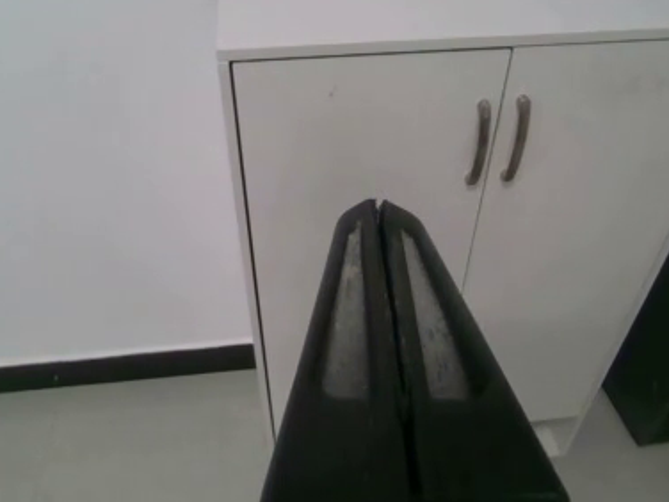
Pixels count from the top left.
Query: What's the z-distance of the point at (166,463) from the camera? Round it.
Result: 0.93 meters
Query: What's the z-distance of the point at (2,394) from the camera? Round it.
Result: 1.01 meters
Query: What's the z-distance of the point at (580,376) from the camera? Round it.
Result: 0.79 meters
